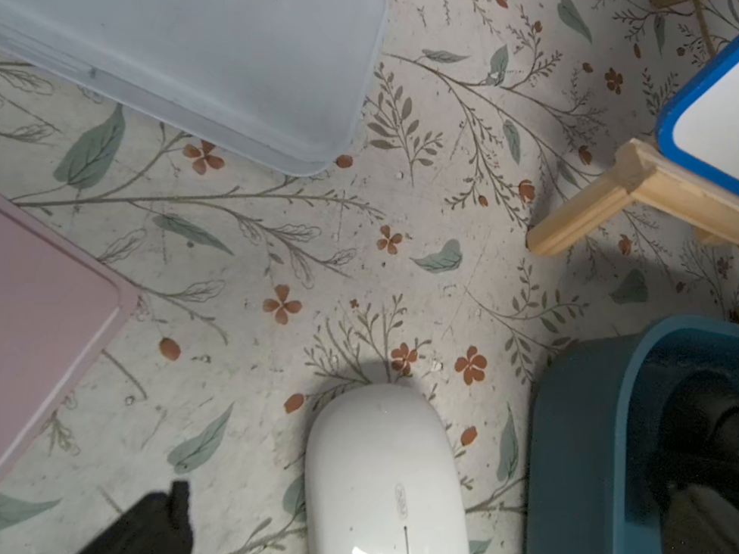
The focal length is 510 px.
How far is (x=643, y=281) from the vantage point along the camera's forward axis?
295 mm

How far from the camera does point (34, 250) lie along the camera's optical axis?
17.9 centimetres

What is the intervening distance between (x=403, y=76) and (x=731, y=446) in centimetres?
21.8

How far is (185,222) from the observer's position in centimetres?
19.9

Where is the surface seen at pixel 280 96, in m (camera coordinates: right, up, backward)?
(-0.032, 0.063, -0.187)

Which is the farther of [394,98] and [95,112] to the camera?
[394,98]

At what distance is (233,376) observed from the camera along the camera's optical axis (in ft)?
0.660

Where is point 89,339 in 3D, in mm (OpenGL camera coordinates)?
(-91, -18, -182)

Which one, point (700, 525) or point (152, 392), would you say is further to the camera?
point (152, 392)

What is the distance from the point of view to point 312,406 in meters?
0.211

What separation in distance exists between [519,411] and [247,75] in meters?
0.187

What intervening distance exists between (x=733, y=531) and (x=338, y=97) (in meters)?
0.172

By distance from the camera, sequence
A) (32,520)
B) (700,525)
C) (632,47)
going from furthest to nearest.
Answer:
1. (632,47)
2. (32,520)
3. (700,525)

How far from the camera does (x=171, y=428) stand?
192 mm

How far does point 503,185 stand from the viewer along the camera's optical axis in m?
0.261

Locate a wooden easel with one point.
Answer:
(600,206)

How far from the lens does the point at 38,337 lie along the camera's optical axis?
0.177 meters

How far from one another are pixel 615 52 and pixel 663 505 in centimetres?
24.9
